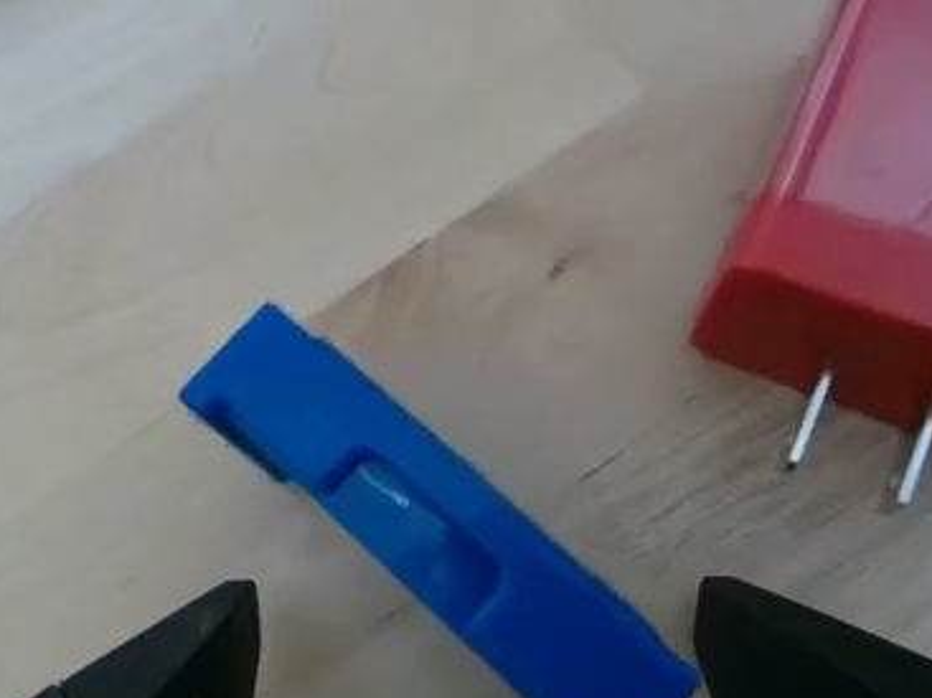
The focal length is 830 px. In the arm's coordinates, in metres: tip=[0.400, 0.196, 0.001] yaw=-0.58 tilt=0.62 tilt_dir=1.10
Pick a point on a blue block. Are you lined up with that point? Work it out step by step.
Blue block: at (438, 546)
Where the gripper would land if lowered straight down: (473, 607)
Error right in the picture ≈ -0.004 m
Error up in the picture ≈ 0.004 m
Picture right, in the arm's axes = (cos(yaw), sin(yaw)) = (cos(-0.58), sin(-0.58)) = (0.836, -0.548)
Picture up, in the arm's axes = (-sin(yaw), cos(yaw)) = (0.548, 0.836)
Move = error right · picture right + error up · picture up = -0.004 · (0.836, -0.548) + 0.004 · (0.548, 0.836) = (-0.001, 0.006) m
Goal = tip + move = (0.400, 0.196) + (-0.001, 0.006) = (0.399, 0.202) m
Length of the move = √((-0.001)² + 0.006²) = 0.006 m
Lined up (within 0.02 m)? 0.006 < 0.02, so yes
